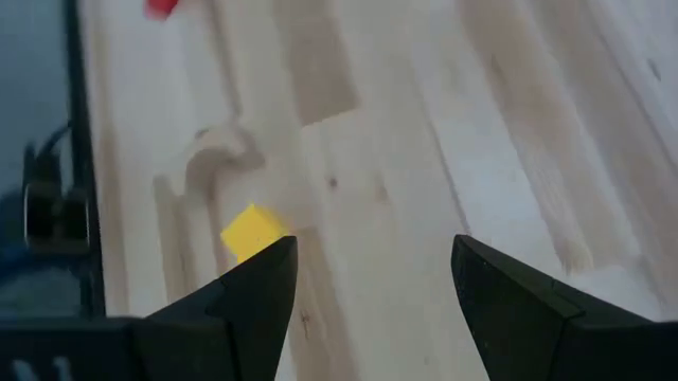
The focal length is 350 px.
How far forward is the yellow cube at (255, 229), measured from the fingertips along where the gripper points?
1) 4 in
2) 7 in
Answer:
1)
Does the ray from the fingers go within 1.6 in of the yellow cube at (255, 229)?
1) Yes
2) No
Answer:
2)
